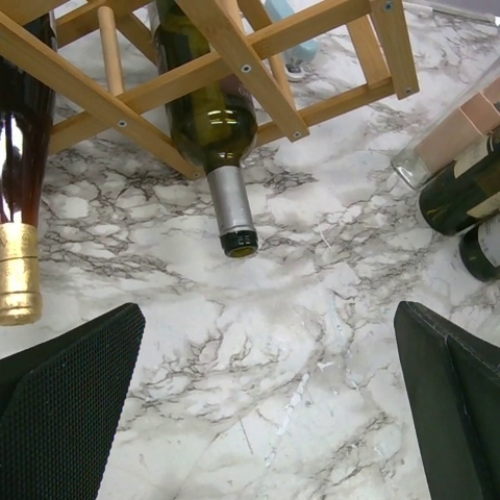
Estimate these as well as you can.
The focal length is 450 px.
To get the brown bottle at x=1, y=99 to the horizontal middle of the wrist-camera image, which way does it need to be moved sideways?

Right.

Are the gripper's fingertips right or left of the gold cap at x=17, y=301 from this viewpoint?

Right.

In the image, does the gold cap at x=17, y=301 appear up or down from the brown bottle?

Down.

